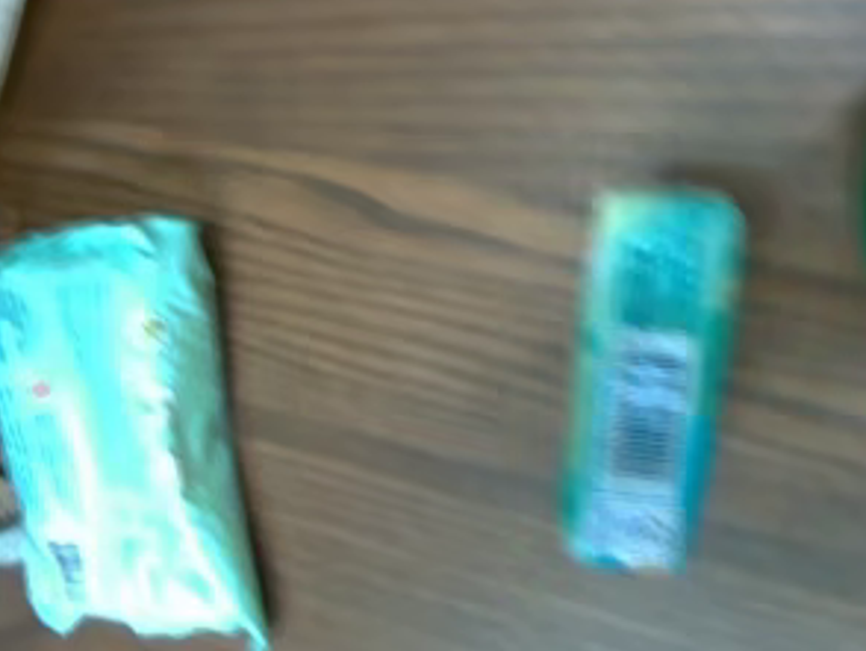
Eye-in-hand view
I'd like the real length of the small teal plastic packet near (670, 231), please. Somewhere around 7.4 cm.
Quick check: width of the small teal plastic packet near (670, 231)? Looks like 2.8 cm.
